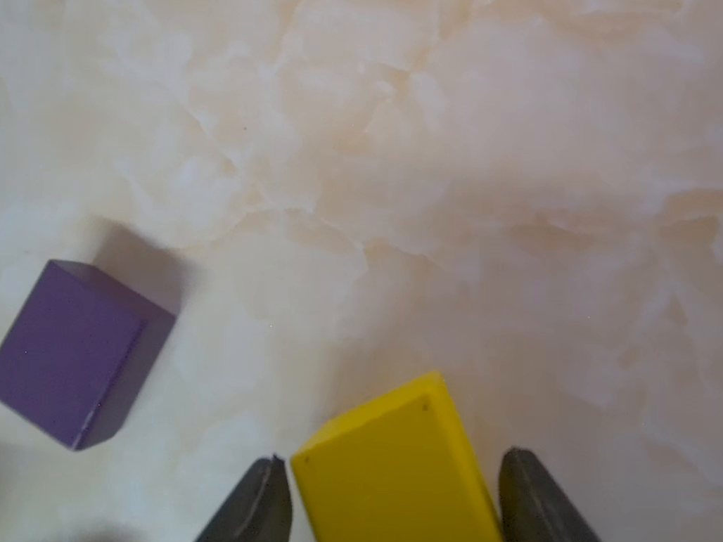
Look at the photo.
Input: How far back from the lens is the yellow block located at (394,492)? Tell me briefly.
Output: From the lens, the yellow block located at (394,492) is about 83 millimetres away.
